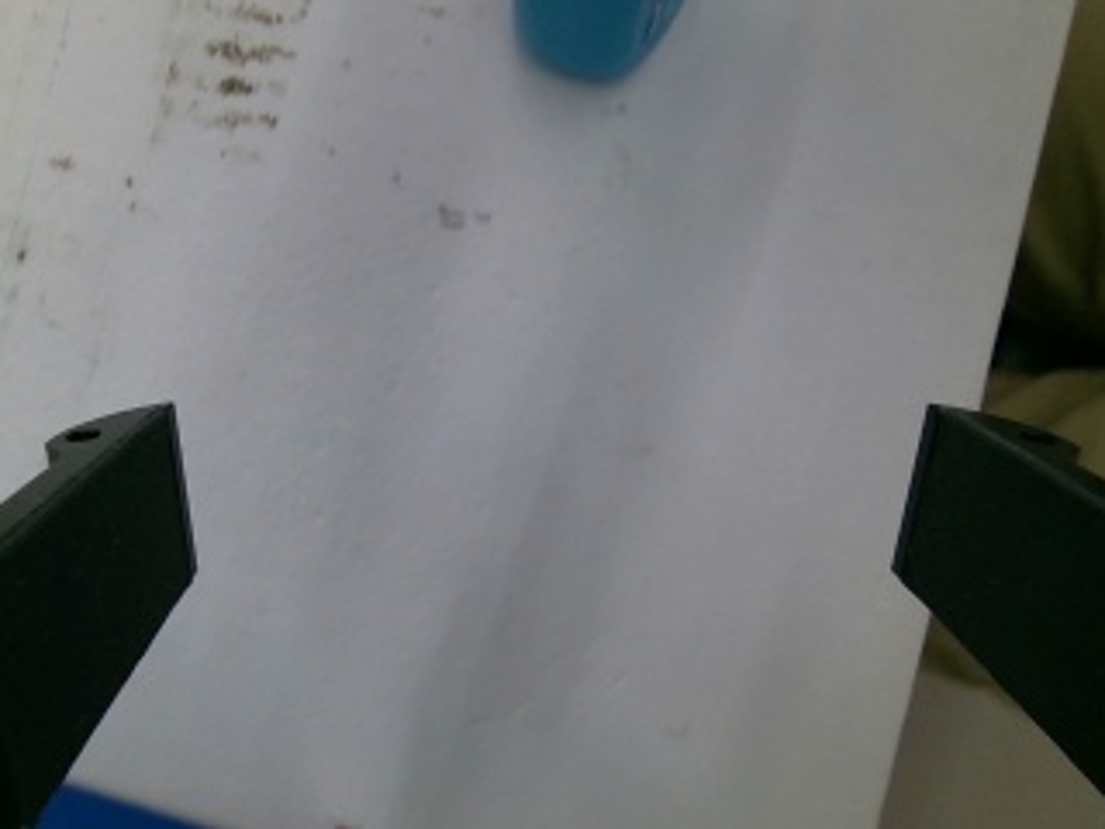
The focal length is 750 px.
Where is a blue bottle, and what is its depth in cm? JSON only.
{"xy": [592, 39], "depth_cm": 20.4}
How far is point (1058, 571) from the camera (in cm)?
7.5
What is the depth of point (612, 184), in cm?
22.4
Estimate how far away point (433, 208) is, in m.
0.227
